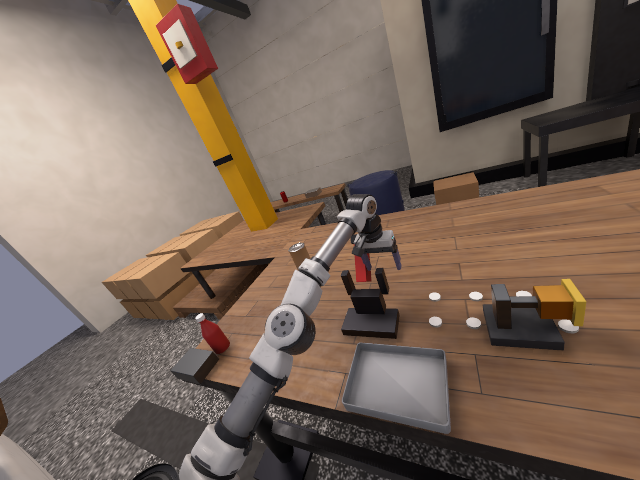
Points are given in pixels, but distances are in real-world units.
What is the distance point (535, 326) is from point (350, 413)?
51.0 cm

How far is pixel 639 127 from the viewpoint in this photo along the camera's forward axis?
2555 millimetres

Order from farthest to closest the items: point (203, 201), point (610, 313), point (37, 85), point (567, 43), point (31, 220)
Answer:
1. point (203, 201)
2. point (37, 85)
3. point (31, 220)
4. point (567, 43)
5. point (610, 313)

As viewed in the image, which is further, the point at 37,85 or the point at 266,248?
the point at 37,85

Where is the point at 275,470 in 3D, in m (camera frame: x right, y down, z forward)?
(-0.234, 1.213, 1.263)

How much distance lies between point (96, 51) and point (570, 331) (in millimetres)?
6373

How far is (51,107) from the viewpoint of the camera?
339.4cm

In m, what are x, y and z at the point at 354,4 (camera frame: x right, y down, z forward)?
(0.642, -4.385, 4.471)

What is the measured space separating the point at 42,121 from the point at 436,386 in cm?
529.9

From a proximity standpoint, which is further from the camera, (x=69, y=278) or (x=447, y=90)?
(x=69, y=278)

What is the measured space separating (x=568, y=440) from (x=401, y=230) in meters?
0.973

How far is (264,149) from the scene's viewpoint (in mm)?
6684

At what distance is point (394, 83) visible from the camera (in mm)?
4872

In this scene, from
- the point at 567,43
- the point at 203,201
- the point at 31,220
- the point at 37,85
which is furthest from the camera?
the point at 203,201

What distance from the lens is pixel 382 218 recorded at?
60.40 inches

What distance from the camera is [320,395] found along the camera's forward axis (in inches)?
26.34

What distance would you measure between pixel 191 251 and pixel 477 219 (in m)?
3.374

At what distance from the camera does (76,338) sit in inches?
145.16

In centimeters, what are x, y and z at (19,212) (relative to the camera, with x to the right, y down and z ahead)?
(-378.0, -34.6, 302.0)

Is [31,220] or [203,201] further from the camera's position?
[203,201]

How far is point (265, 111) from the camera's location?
6118 mm

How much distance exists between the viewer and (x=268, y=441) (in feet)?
3.892

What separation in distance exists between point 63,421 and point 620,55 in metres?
6.380
